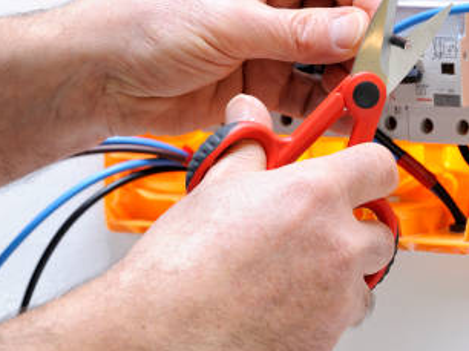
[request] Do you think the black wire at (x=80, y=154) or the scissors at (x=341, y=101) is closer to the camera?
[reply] The scissors is closer to the camera.
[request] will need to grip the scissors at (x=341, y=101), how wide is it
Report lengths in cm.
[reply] My estimate is 6.7 cm.
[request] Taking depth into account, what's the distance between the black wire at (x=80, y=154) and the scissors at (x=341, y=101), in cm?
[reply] Looks like 16.6 cm.
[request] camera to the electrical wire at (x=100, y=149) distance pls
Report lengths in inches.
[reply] Roughly 30.2 in from the viewpoint.
